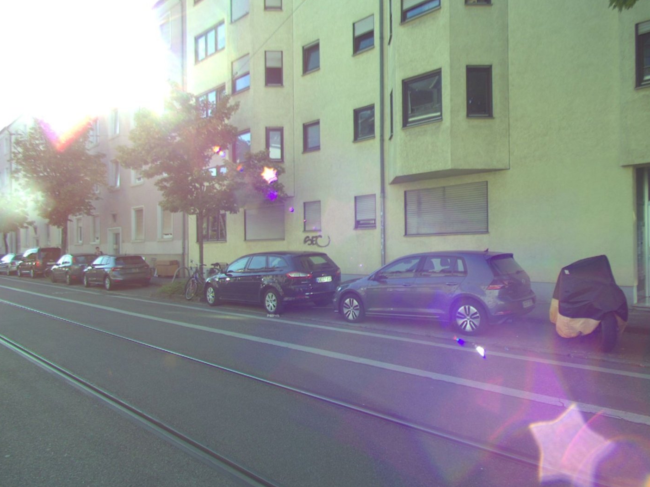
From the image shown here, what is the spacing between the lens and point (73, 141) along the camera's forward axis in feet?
84.6

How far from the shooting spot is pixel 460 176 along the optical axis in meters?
12.0

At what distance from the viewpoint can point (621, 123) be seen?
30.3ft

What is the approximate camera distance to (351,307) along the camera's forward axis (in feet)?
32.0

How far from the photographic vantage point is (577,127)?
10007 millimetres

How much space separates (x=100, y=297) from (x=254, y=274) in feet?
28.6

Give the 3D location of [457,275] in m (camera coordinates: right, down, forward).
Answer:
(2.33, 0.54, 8.08)

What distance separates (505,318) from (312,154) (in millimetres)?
9923

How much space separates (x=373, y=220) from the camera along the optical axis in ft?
46.4

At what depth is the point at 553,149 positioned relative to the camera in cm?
1035

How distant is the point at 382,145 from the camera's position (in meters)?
13.7

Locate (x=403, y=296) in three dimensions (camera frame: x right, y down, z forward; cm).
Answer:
(151, 99, 884)

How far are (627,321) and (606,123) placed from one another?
4.97m

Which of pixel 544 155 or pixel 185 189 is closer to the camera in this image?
pixel 544 155

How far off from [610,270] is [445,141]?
5.13 metres

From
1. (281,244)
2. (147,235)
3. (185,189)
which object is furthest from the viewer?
(147,235)

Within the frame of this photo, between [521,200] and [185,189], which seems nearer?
[521,200]

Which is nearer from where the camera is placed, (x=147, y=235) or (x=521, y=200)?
(x=521, y=200)

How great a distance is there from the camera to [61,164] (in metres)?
26.1

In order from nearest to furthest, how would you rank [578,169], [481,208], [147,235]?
[578,169], [481,208], [147,235]

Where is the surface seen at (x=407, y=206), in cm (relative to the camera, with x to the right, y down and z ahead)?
(239, -104, 1326)

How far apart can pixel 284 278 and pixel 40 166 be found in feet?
72.4

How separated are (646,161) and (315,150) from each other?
32.1 ft
